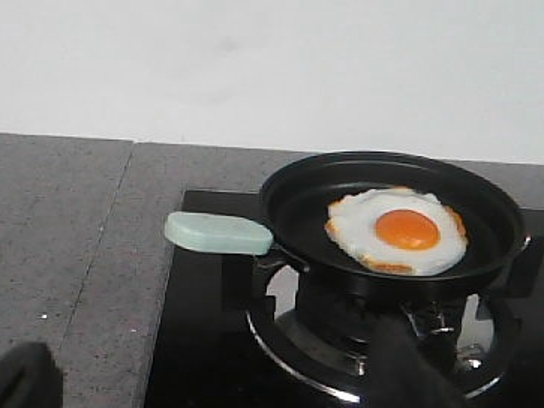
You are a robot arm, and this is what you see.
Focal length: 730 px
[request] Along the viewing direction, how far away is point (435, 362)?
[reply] 41.8 cm
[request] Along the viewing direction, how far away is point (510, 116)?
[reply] 73.4 cm
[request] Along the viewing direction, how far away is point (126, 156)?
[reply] 71.0 cm
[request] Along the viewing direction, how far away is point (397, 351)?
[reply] 11.7 cm
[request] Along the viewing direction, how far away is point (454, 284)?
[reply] 40.5 cm
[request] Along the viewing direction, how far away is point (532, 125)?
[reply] 73.9 cm
